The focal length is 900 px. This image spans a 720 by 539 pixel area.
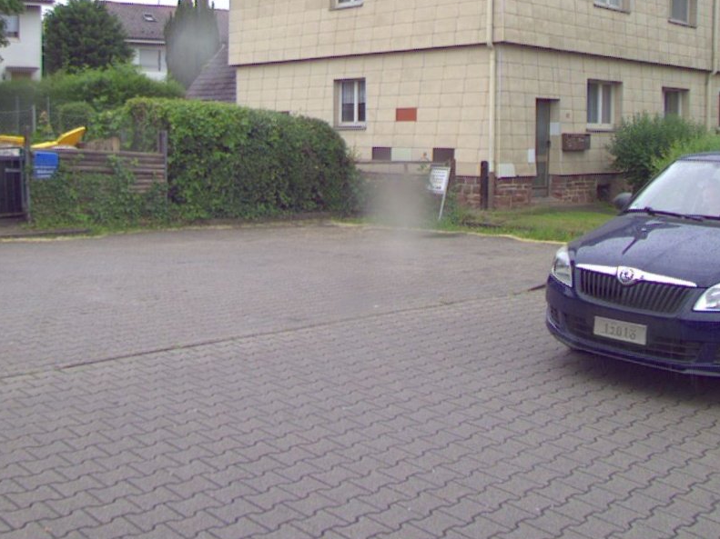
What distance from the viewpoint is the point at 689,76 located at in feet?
77.5

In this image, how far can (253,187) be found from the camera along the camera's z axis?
54.1 ft

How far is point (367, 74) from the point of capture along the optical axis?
19842 mm

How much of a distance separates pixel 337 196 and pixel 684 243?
12716 mm

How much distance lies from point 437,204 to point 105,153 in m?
6.31

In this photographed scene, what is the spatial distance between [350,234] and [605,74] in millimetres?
8813

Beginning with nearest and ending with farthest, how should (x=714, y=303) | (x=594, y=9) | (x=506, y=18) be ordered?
(x=714, y=303) < (x=506, y=18) < (x=594, y=9)

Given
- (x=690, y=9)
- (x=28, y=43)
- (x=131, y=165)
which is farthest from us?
(x=28, y=43)

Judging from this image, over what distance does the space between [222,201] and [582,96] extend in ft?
28.0

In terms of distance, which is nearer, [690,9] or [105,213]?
[105,213]

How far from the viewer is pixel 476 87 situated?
17.9 meters

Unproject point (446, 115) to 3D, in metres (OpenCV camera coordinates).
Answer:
(1.74, -3.02, 18.47)

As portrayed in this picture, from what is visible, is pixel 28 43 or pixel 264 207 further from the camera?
pixel 28 43

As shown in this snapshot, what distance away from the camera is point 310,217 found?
17.5m

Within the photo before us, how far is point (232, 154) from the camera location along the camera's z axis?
16.0 meters

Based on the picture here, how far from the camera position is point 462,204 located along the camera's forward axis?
60.2 ft

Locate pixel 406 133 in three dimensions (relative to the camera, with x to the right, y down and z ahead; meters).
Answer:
(0.98, -2.79, 19.17)

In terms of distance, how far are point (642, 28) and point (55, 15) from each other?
38.4 metres

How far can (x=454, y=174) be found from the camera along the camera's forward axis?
16930 mm

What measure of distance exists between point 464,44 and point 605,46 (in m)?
3.92

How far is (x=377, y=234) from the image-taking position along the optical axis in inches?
583

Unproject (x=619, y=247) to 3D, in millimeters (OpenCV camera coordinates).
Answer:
(1614, -144, 5866)

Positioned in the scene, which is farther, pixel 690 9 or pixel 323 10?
pixel 690 9
